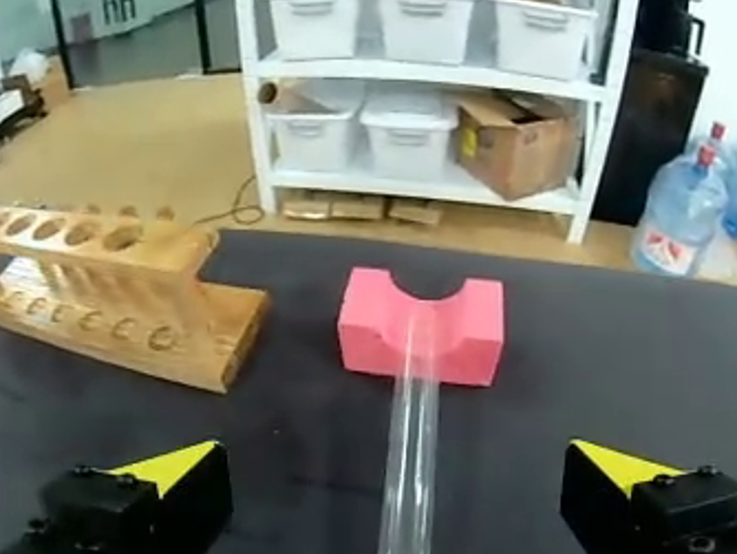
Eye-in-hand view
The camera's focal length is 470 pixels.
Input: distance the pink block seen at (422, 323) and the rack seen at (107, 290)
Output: About 197 mm.
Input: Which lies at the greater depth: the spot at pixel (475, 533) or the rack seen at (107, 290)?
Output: The rack seen at (107, 290).
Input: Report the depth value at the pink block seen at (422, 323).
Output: About 241 mm.
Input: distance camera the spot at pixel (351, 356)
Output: About 241 mm.
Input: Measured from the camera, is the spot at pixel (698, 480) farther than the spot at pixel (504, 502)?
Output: Nope.
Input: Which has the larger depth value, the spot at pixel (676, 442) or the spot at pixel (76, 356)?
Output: The spot at pixel (76, 356).
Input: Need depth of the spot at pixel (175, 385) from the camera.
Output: About 241 mm.
